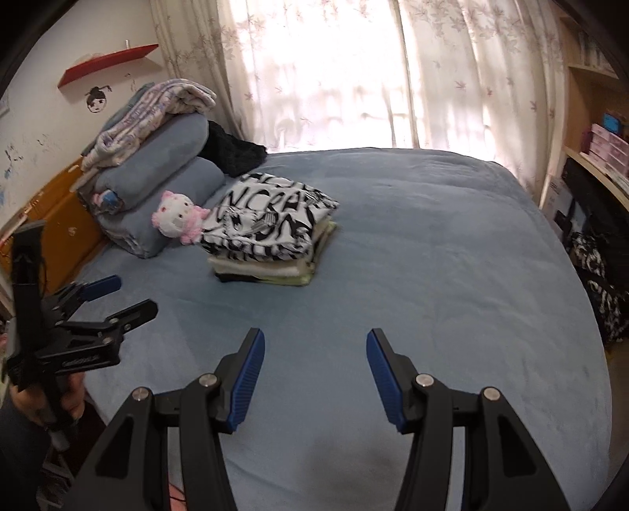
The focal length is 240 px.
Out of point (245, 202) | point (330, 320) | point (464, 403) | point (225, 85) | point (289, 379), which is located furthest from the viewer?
point (225, 85)

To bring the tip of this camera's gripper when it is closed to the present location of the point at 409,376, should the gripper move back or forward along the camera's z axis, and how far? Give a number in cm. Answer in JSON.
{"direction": "back", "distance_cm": 4.5}

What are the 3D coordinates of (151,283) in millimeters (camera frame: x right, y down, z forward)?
(-525, 41, 650)

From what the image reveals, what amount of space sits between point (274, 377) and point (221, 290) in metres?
0.283

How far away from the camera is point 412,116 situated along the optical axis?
102.7 centimetres

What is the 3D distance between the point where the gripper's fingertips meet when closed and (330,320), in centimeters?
33.7

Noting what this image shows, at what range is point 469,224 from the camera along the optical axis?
0.597 metres

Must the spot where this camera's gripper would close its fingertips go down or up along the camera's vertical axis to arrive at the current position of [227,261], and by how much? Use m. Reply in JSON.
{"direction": "up", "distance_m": 0.060}

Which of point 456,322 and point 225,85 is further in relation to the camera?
point 225,85

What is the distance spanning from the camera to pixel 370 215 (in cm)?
69.2

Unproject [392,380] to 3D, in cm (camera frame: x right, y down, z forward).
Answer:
(3.0, 4.3, 8.4)

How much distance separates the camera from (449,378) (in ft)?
1.068

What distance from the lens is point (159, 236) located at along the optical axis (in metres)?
0.756

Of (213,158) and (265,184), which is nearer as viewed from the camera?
(265,184)

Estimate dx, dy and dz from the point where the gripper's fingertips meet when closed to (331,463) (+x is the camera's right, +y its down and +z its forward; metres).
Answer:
(0.023, 0.244, 0.139)

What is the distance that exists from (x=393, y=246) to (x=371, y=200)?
0.796ft

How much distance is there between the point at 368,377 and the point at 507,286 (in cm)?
38.5

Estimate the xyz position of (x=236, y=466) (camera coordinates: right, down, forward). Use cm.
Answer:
(-12.5, 31.3, 27.6)

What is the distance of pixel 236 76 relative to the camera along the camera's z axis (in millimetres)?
981

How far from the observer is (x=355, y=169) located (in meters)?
0.958

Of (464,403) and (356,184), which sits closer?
(464,403)

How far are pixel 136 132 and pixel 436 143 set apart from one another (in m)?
1.419

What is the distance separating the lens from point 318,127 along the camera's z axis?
119.3 centimetres

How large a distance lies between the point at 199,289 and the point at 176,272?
0.147 meters

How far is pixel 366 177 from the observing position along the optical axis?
2.904ft

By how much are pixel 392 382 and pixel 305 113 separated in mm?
1413

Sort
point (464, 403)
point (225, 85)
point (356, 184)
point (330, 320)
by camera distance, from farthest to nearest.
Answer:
point (225, 85) → point (356, 184) → point (330, 320) → point (464, 403)
